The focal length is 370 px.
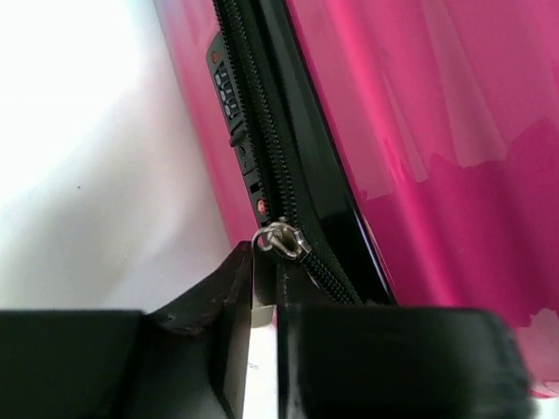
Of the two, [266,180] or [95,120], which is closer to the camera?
[266,180]

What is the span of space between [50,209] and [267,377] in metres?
0.159

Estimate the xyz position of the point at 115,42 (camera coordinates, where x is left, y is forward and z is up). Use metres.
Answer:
(0.099, 0.221, 0.101)

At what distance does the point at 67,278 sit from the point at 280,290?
141 mm

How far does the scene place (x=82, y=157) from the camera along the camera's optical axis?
19.9 centimetres

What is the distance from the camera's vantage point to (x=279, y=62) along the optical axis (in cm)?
13.0

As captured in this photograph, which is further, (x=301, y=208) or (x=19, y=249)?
(x=19, y=249)

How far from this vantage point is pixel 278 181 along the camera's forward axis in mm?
138

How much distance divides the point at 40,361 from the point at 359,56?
107 mm

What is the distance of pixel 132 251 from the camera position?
8.00 inches

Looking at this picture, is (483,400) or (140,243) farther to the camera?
(140,243)

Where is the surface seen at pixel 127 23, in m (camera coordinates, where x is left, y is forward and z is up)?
(0.094, 0.227, 0.115)

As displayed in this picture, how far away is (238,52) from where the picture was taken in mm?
141

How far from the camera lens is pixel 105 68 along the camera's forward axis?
21.4cm

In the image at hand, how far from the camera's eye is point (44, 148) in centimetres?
19.1

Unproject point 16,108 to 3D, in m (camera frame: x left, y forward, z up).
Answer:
(0.136, 0.188, 0.052)

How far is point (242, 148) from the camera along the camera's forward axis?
14.8 centimetres

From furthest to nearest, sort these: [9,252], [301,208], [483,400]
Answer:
[9,252]
[301,208]
[483,400]

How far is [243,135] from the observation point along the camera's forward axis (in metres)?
0.144

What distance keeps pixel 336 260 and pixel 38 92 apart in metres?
0.182

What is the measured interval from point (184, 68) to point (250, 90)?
9.8cm

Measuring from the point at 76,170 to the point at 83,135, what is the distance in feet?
0.069

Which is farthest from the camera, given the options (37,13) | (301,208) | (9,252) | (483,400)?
(37,13)
